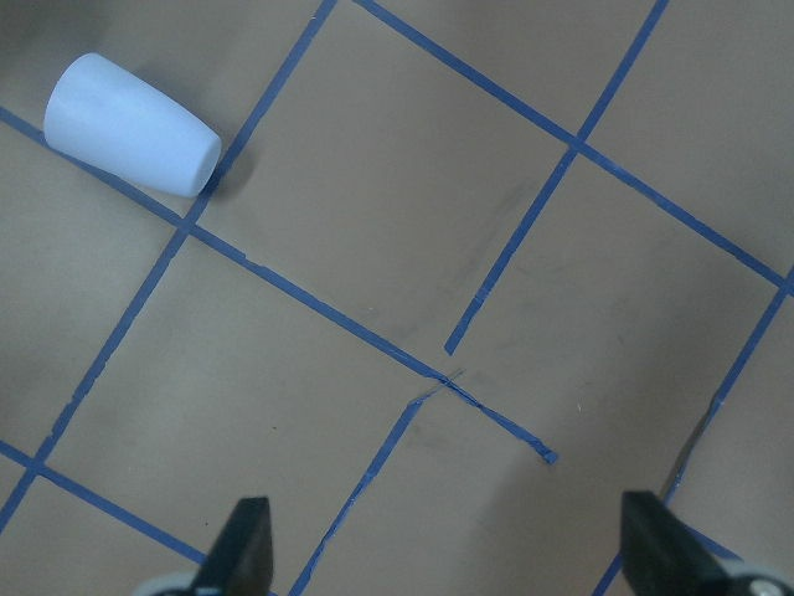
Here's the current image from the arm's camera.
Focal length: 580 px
Is the cup at 106,118 on the gripper's right or left side?
a. left
b. right
a
What's the remaining forward stroke to the cup at 106,118?
a. 267 millimeters
b. 516 millimeters
a
In the wrist camera image, does the gripper need to move up or down to point straight at the cup at 106,118?
a. down
b. up
b
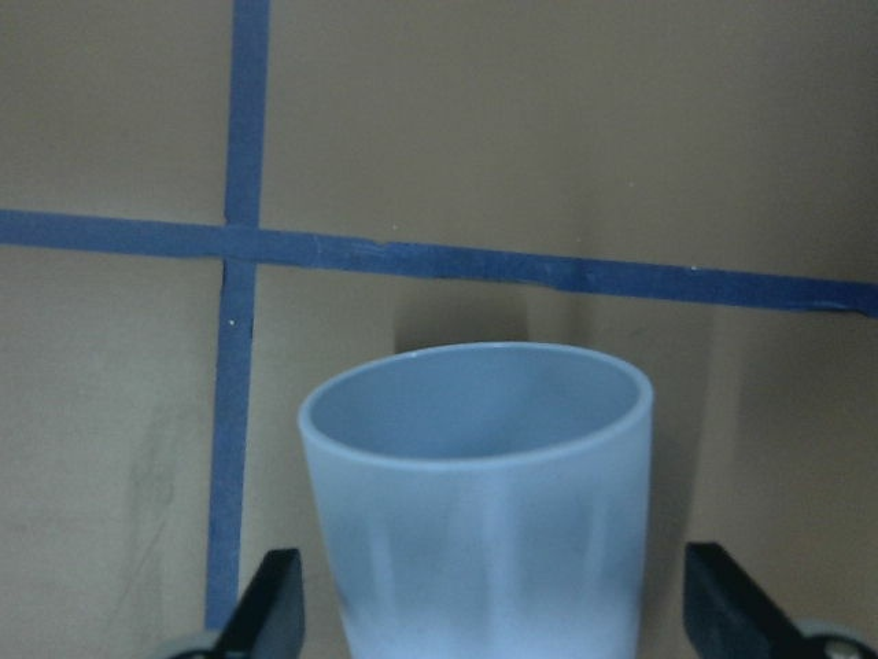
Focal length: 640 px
In the wrist camera image, does the gripper need to move up or down to point straight at the cup at 480,470?
a. up
b. down
a
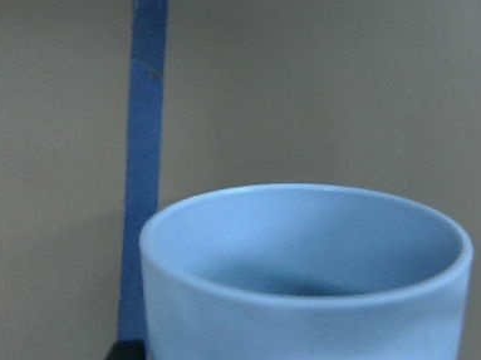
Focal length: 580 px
In the wrist camera image, does the gripper need to move up or down to point straight at the cup at 305,302?
a. up
b. down
a
